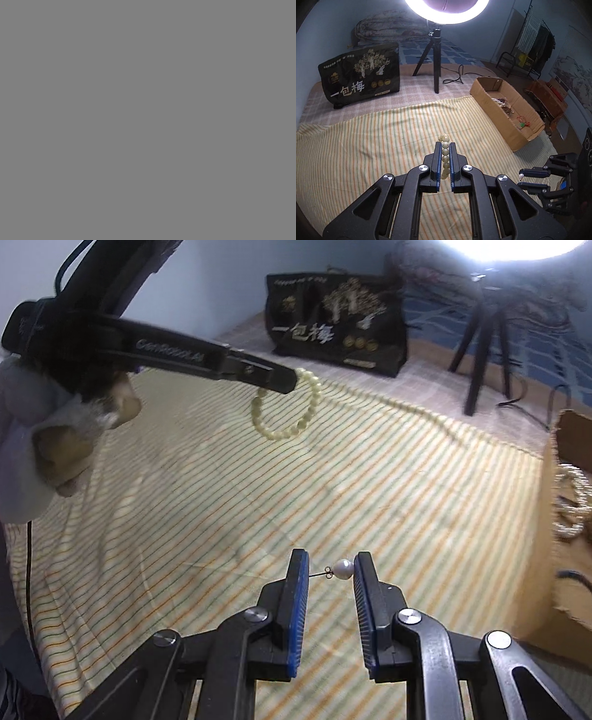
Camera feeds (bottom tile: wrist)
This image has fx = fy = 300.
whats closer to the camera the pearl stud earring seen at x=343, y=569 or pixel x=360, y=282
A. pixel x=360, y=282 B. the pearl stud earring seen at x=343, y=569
B.
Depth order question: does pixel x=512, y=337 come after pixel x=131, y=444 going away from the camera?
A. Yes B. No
A.
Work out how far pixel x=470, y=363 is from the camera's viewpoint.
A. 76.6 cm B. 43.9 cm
B.
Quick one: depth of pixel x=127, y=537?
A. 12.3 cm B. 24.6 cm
B.
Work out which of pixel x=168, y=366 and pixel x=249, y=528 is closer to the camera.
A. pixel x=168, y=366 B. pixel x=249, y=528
A.
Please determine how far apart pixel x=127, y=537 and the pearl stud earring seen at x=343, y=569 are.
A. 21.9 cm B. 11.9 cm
A.
